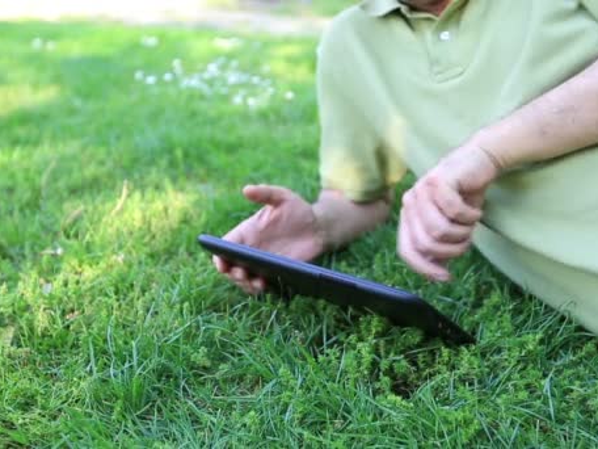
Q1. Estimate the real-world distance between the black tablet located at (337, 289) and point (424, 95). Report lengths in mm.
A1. About 205 mm

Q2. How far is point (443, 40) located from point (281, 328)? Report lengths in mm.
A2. About 298 mm

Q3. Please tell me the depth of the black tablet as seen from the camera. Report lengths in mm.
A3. About 979 mm

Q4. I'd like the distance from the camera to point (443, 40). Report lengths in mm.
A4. About 1033 mm

